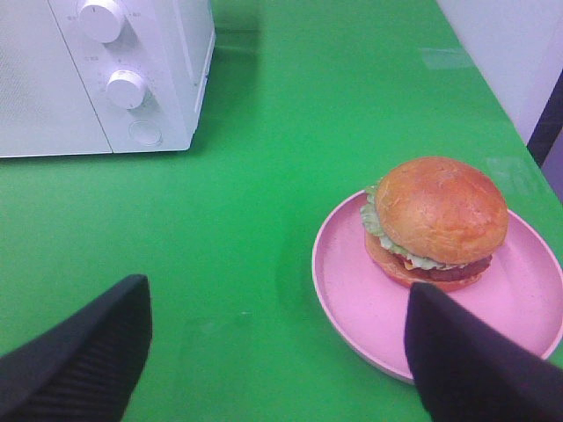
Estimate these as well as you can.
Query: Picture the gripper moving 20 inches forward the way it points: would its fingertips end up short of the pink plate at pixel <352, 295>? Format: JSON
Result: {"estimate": false}
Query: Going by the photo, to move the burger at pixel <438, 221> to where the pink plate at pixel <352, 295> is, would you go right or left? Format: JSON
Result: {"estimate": "left"}
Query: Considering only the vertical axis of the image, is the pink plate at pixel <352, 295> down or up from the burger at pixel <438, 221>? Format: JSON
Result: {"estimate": "down"}
